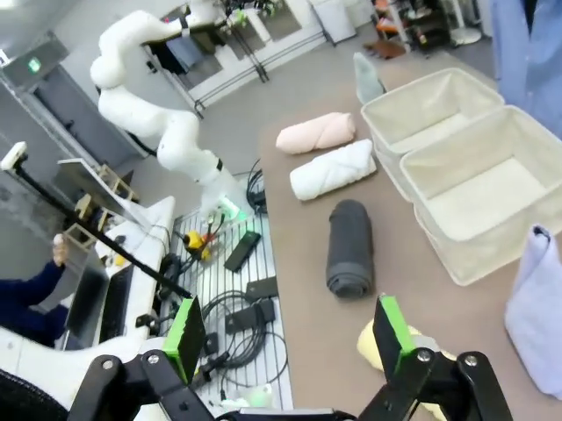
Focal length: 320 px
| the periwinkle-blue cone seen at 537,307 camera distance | 30 centimeters |
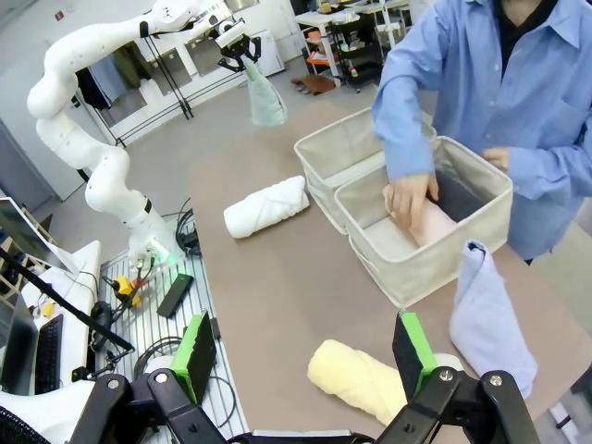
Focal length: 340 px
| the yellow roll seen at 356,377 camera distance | 45 centimeters |
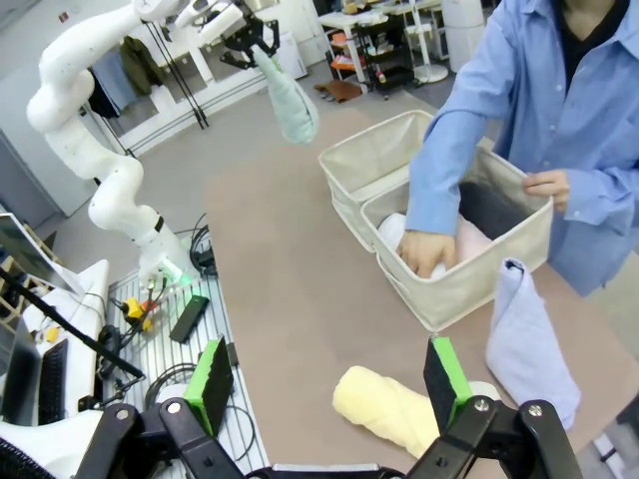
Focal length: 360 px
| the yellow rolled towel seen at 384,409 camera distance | 45 centimeters |
